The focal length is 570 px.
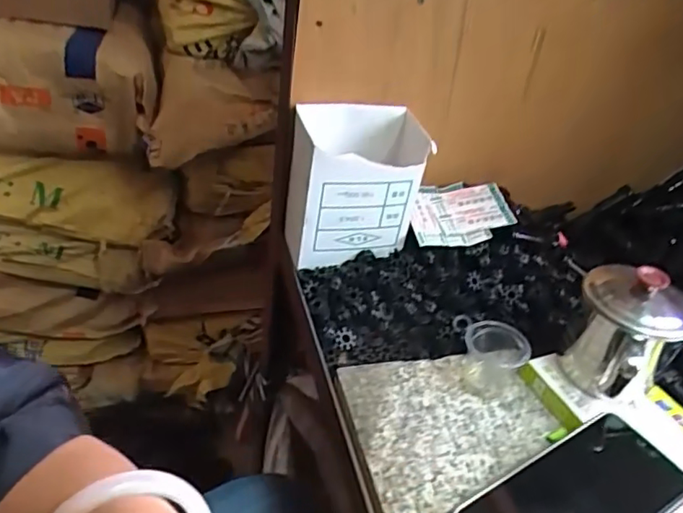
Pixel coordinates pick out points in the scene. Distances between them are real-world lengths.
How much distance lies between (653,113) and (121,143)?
0.802 meters

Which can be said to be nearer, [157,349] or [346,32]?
[346,32]

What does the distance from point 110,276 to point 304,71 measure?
0.768 m

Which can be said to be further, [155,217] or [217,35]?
[155,217]

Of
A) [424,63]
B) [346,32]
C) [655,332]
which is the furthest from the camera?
[424,63]

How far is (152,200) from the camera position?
40.44 inches

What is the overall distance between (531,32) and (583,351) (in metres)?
0.321

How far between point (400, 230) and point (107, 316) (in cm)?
89.9

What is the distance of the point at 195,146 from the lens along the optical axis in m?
0.955

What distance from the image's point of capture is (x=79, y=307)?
1228 mm

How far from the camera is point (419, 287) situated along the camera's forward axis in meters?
0.569

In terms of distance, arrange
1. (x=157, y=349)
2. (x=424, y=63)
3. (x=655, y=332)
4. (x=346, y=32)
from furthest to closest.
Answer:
(x=157, y=349) → (x=424, y=63) → (x=346, y=32) → (x=655, y=332)

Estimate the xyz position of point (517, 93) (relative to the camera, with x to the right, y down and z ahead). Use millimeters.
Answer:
(195, -181, 628)

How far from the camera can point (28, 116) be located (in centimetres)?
89.6

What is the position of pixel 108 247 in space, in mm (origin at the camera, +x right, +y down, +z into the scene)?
(-443, -17, 1075)

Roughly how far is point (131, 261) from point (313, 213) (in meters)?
0.685

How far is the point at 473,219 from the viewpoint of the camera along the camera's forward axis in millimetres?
621

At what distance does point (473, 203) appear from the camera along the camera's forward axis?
632 mm

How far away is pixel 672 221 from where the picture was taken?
0.699 metres

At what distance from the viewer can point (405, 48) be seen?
540mm

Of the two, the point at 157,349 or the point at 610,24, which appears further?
the point at 157,349

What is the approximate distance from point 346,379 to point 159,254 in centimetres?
68.0

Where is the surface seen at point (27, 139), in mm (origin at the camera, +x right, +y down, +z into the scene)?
(-513, -192, 925)
